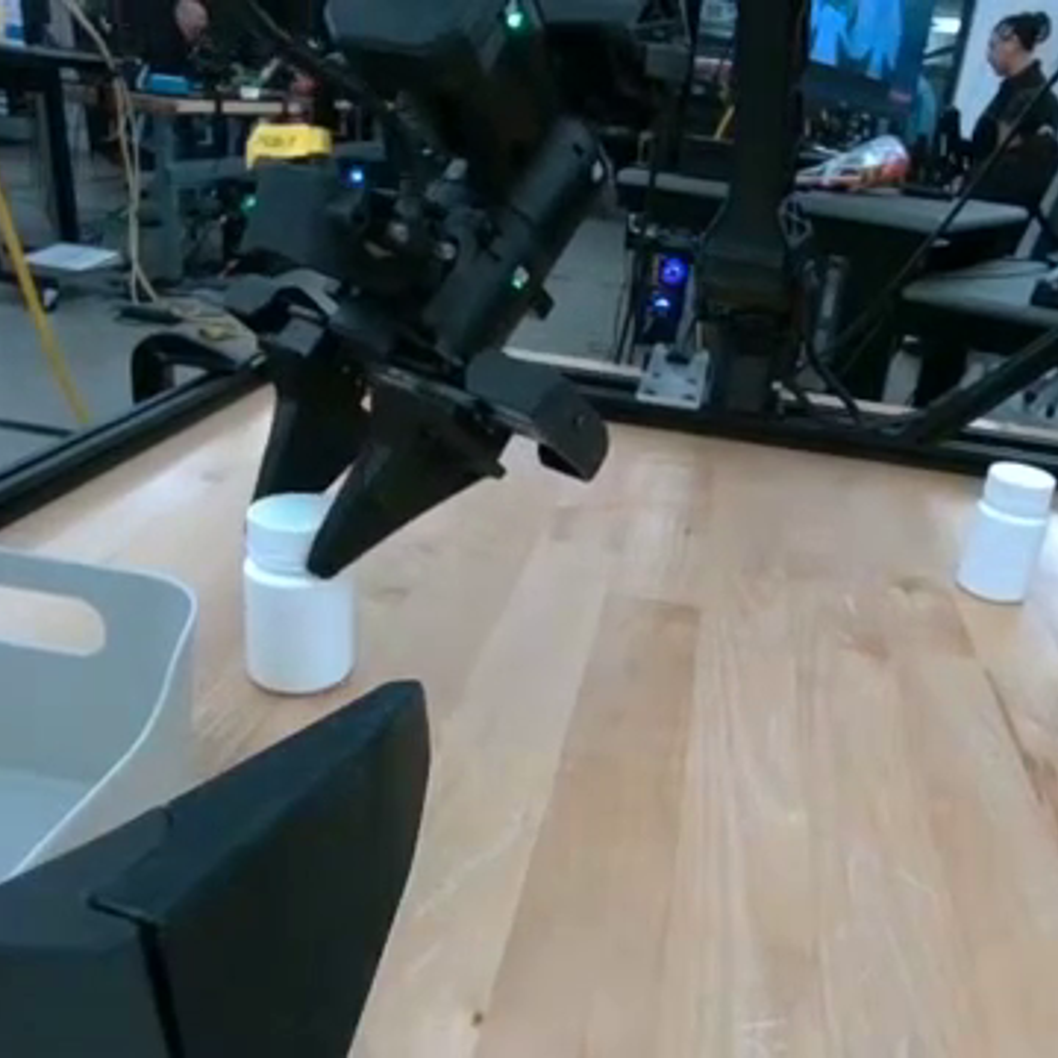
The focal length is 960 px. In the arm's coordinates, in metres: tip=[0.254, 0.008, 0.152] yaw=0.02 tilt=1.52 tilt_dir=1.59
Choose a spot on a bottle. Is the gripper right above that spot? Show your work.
Bottle: at (298, 606)
Spot straight below the gripper: below the image
Offset right in the image: about -0.132 m
Offset up in the image: about 0.232 m
Image right, in the arm's axes = (cos(yaw), sin(yaw)) = (cos(0.02), sin(0.02)) = (1.000, 0.020)
Image up, in the arm's axes = (-sin(yaw), cos(yaw)) = (-0.020, 1.000)
Move = offset right * image right + offset up * image up = -0.132 * (1.000, 0.020) + 0.232 * (-0.020, 1.000) = (-0.137, 0.229) m
Target = tip + move = (0.254, 0.008) + (-0.137, 0.229) = (0.117, 0.237) m
Length of the move = sqrt((-0.137)^2 + 0.229^2) = 0.267 m
Lined up (within 0.02 m)? 0.267 >= 0.02, so no
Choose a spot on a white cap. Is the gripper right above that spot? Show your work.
White cap: at (289, 512)
Spot straight below the gripper: below the image
Offset right in the image: about -0.137 m
Offset up in the image: about 0.238 m
Image right, in the arm's axes = (cos(yaw), sin(yaw)) = (cos(0.02), sin(0.02)) = (1.000, 0.020)
Image up, in the arm's axes = (-sin(yaw), cos(yaw)) = (-0.020, 1.000)
Move = offset right * image right + offset up * image up = -0.137 * (1.000, 0.020) + 0.238 * (-0.020, 1.000) = (-0.142, 0.235) m
Target = tip + move = (0.254, 0.008) + (-0.142, 0.235) = (0.112, 0.243) m
Length of the move = sqrt((-0.142)^2 + 0.235^2) = 0.275 m
Lined up (within 0.02 m)? 0.275 >= 0.02, so no
